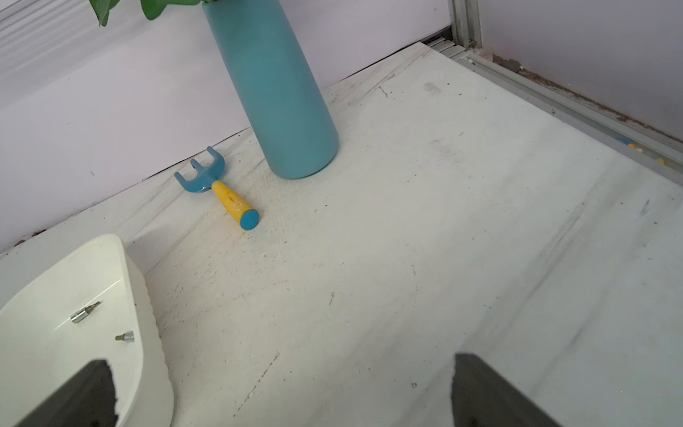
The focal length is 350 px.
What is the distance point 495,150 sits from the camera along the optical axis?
38.4cm

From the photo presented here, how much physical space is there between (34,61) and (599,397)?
0.674 meters

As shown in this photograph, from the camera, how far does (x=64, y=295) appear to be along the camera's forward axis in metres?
0.377

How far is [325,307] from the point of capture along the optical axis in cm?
31.8

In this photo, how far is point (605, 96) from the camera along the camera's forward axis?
44.0cm

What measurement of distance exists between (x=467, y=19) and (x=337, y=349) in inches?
20.49

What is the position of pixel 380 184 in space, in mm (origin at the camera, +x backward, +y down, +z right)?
(-399, -32, 39)

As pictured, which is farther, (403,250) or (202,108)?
(202,108)

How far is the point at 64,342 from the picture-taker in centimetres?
37.0

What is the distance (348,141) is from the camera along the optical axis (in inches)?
18.39

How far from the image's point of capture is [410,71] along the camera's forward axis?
533 millimetres

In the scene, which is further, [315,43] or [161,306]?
[315,43]

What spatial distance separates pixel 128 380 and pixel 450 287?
298 mm

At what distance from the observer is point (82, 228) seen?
52.8 centimetres

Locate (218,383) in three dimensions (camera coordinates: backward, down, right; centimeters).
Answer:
(-29.7, 13.3, -10.5)

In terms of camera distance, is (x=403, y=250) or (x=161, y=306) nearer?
(x=403, y=250)

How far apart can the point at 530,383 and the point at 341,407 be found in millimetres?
119

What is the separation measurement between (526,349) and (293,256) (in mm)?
200

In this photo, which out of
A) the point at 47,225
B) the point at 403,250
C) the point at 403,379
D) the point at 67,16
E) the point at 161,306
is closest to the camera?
the point at 403,379

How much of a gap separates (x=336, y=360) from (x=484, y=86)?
355 millimetres

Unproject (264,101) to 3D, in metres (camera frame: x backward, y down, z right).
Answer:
(-0.366, -0.115, -0.085)

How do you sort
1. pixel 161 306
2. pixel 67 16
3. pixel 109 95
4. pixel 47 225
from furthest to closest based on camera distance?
pixel 47 225 → pixel 109 95 → pixel 67 16 → pixel 161 306

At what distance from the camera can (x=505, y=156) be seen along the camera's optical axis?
1.231 ft
